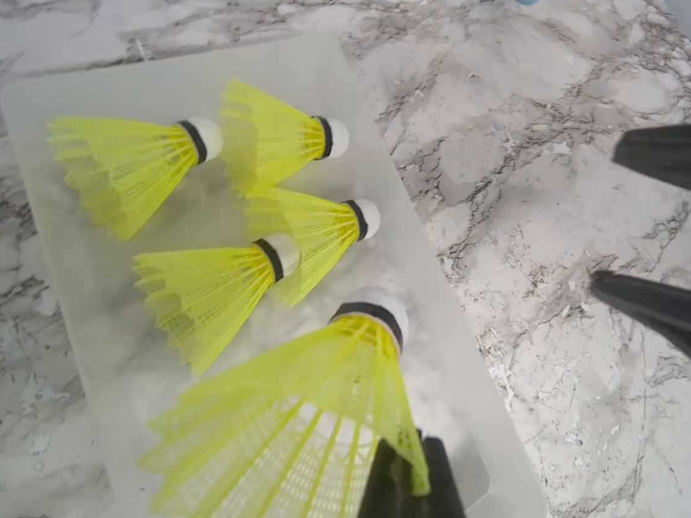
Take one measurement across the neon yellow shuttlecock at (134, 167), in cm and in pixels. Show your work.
True size ~ 5.4 cm
Opposite edges: (134, 234), (135, 121)
Apparent size = sqrt((135 - 134)**2 + (234 - 121)**2) = 113 px
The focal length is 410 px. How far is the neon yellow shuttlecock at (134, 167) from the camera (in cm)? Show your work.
Depth = focal length * true size / apparent size = 410 * 5.4 / 113 = 19.6 cm
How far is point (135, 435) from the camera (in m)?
0.208
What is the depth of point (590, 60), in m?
0.432
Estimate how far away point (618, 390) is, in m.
0.317
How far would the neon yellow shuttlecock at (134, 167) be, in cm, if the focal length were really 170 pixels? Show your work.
Depth = focal length * true size / apparent size = 170 * 5.4 / 113 = 8.1 cm
